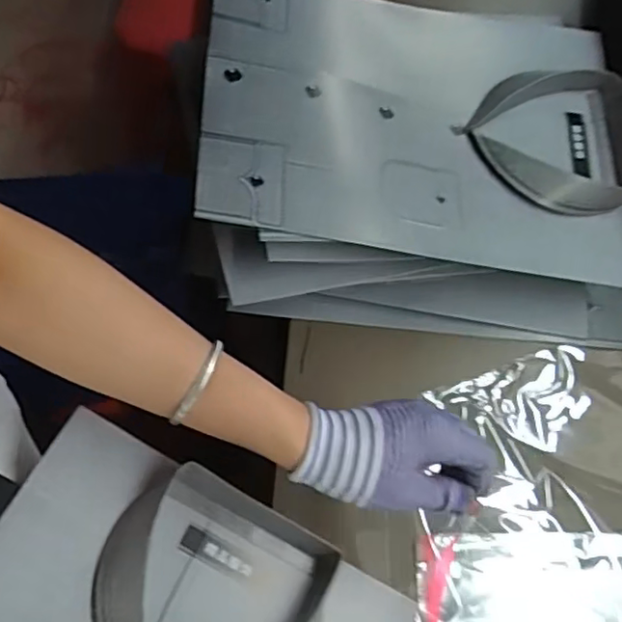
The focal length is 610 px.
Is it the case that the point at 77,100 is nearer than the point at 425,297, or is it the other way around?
the point at 425,297

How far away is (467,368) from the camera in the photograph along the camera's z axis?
23.51 inches

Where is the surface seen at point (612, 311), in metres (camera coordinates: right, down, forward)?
(0.282, 0.002, 0.606)

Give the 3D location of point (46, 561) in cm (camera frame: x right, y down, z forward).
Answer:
(-15.6, 14.8, 33.4)

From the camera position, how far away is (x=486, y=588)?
20.07 inches

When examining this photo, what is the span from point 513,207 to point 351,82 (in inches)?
7.01

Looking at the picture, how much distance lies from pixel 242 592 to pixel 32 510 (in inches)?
5.74

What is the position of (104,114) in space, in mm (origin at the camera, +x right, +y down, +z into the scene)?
(-525, -495, 1541)

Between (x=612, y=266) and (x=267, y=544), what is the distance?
1.244ft

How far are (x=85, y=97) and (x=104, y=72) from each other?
0.275 feet

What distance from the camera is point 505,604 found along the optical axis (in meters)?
0.508

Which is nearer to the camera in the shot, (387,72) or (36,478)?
(36,478)

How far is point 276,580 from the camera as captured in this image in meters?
0.398

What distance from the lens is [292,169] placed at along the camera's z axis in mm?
497

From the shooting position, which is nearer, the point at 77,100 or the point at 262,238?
the point at 262,238

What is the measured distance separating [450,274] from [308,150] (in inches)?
6.78

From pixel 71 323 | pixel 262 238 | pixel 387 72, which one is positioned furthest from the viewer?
pixel 387 72

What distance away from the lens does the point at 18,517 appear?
13.33 inches

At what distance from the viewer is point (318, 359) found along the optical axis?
59.9 centimetres

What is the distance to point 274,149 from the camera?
0.498 meters

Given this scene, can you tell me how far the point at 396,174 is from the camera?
53.5 cm

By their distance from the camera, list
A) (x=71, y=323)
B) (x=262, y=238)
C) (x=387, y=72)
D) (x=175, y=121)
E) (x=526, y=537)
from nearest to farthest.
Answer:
(x=71, y=323)
(x=262, y=238)
(x=526, y=537)
(x=387, y=72)
(x=175, y=121)

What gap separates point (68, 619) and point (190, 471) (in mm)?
114
